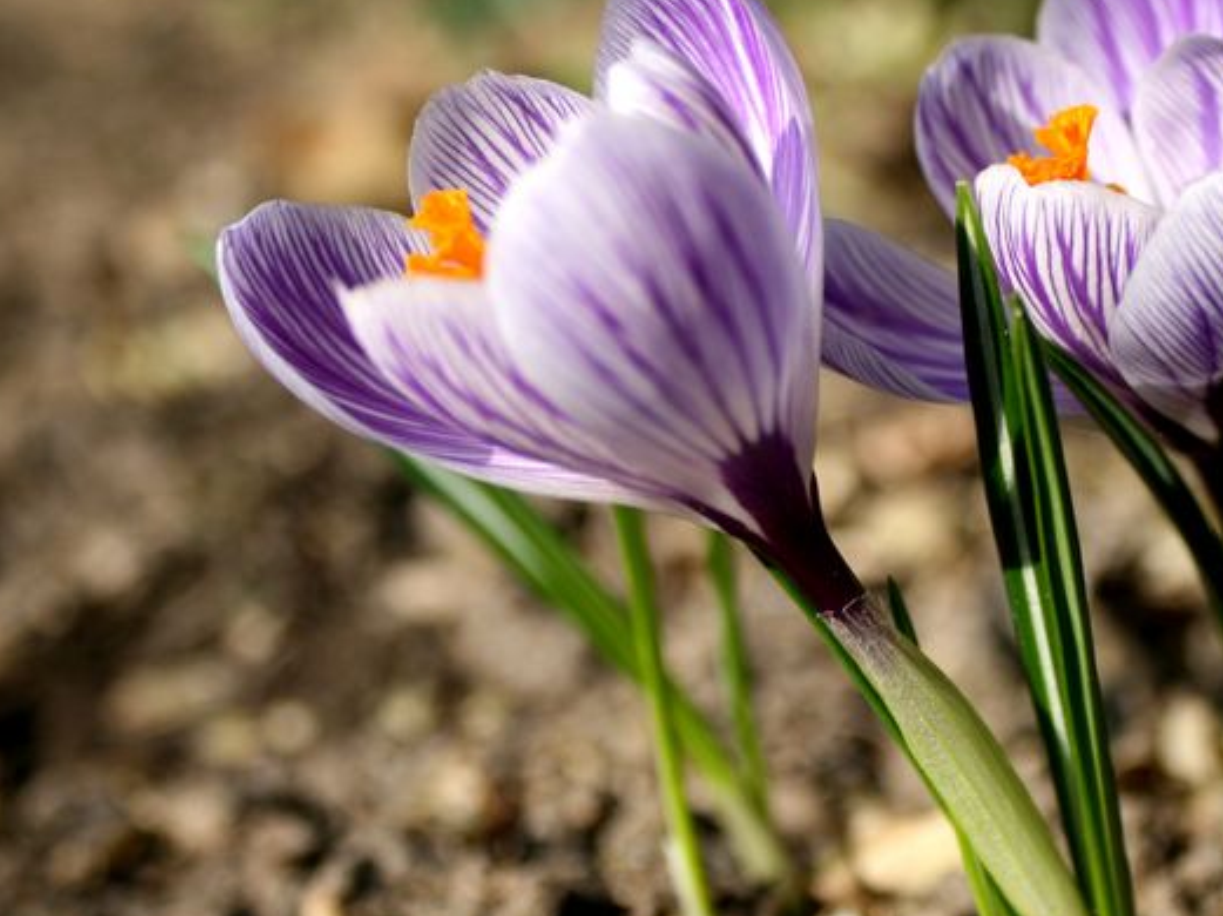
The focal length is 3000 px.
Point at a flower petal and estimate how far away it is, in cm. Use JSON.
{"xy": [663, 313], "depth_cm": 21.1}
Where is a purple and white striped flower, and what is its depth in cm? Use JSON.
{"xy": [585, 278], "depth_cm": 20.9}
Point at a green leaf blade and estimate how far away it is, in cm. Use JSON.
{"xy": [1048, 604], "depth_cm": 24.5}
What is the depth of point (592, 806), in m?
0.35
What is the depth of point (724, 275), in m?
0.21
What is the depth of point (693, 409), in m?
0.22
